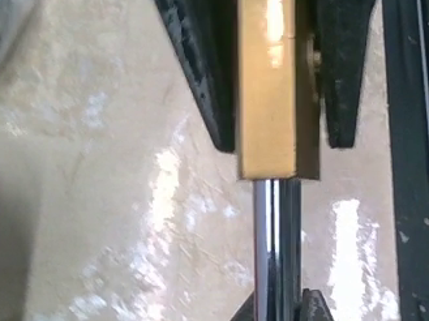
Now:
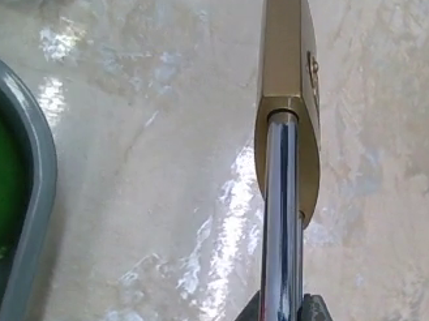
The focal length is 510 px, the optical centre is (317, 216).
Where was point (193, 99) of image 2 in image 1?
[120, 124]
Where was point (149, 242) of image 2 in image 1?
[101, 239]
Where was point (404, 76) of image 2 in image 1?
hidden
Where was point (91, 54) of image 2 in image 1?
[35, 113]
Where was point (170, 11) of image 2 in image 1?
[90, 65]
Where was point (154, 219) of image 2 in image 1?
[102, 221]
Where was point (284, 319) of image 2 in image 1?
moved
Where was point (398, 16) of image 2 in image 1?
hidden
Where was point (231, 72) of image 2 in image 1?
[148, 95]
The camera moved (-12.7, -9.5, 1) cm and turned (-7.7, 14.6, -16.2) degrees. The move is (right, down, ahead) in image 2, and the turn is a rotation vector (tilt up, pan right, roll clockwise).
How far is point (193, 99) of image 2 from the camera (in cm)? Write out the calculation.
In image 1: (120, 124)
Lens distortion: small
With the camera's turn undone = (120, 124) rotated by (7.7, -14.6, 16.2) degrees = (-8, -50)
Disparity in x = -8 - 193 = -201 px
Pixels from centre = -8 - 317 = -325 px
Depth = (focal length · move right - pixels from centre · move ahead) / disparity = (510 · (-12.7) - (-325) · 1) / (-201) = (-6477 - (-325)) / (-201) = -6152 / (-201) = 30.6 cm
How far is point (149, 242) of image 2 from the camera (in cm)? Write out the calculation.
In image 1: (101, 239)
Lens distortion: small
With the camera's turn undone = (101, 239) rotated by (7.7, -14.6, 16.2) degrees = (-64, 76)
Disparity in x = -64 - 149 = -213 px
Pixels from centre = -64 - 317 = -381 px
Depth = (focal length · move right - pixels from centre · move ahead) / disparity = (510 · (-12.7) - (-381) · 1) / (-213) = (-6477 - (-381)) / (-213) = -6096 / (-213) = 28.6 cm
